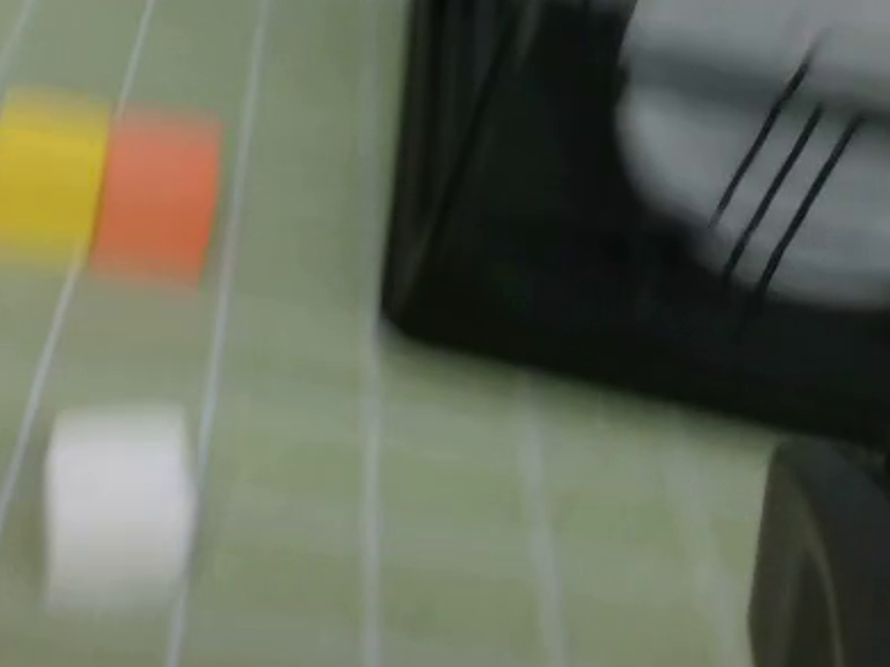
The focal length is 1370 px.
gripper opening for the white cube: 0.037 meters
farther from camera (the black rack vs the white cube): the black rack
